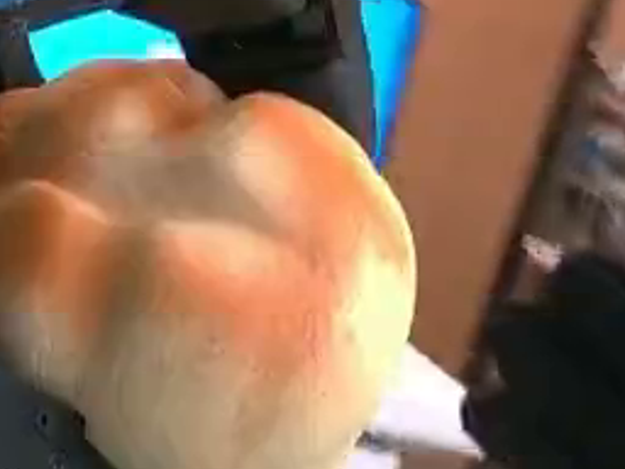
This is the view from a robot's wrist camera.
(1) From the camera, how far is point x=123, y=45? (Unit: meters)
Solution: Point x=123, y=45 sits about 1.12 m away.
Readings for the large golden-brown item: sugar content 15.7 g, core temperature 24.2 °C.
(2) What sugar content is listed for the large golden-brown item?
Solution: Its listed sugar content is 15.7 g.
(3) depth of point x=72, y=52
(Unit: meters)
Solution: Roughly 1.11 m.
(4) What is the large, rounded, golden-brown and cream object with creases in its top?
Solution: It looks like a bread roll.
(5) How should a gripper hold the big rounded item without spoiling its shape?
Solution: Gently, with a light, wide grip.
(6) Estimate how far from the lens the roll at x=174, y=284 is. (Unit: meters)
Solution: Roughly 0.11 m.
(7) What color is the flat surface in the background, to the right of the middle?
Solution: It is a plain brown.
